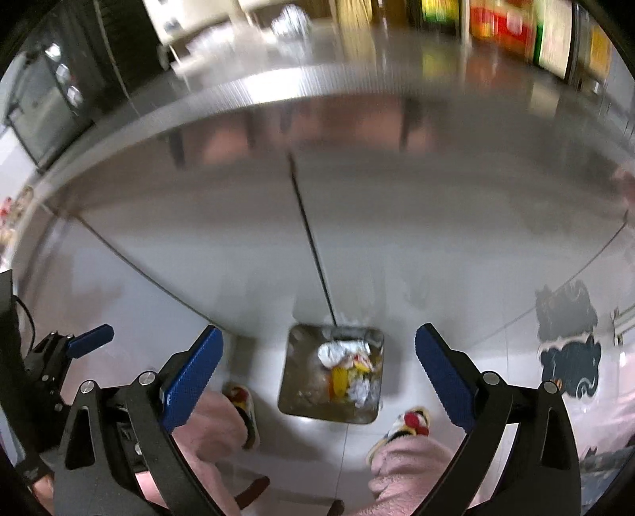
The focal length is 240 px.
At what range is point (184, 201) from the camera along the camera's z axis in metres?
0.198

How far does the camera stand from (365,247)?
229mm

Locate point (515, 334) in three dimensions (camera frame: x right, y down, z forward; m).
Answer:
(0.526, 0.193, 0.465)

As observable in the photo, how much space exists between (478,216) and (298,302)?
0.975ft

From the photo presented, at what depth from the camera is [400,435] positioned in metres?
0.539

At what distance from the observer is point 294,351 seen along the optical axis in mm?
470

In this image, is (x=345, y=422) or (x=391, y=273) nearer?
(x=391, y=273)

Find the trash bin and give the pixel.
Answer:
[331,375]

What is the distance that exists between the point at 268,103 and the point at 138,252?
359mm

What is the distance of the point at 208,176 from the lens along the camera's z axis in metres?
0.168

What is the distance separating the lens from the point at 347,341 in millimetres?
475

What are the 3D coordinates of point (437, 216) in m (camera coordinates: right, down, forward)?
(0.096, -0.036, 0.174)

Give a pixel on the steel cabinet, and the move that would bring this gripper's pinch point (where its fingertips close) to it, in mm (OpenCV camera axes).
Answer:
(357, 222), offset (33, -68, 70)

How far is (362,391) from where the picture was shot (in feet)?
1.368

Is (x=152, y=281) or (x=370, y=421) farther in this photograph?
(x=152, y=281)

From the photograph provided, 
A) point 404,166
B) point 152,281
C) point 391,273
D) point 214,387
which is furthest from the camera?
point 214,387

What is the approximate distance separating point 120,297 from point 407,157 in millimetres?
503

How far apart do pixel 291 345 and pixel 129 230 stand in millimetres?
365

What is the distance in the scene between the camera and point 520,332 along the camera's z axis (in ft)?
1.483
